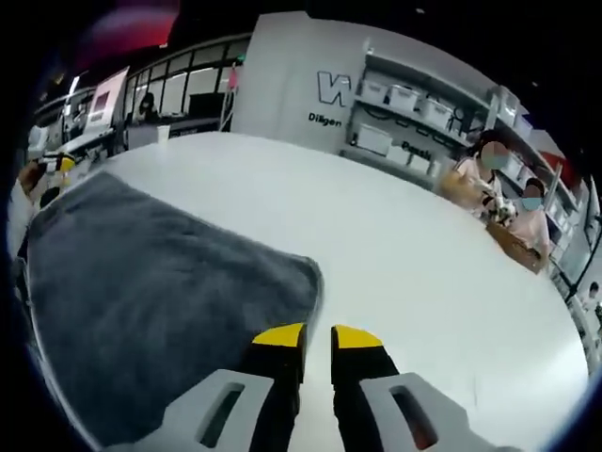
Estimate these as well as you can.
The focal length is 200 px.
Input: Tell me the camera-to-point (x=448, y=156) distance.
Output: ~210.0 cm
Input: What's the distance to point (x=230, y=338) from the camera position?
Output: ~14.3 cm
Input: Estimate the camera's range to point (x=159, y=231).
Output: ~22.5 cm
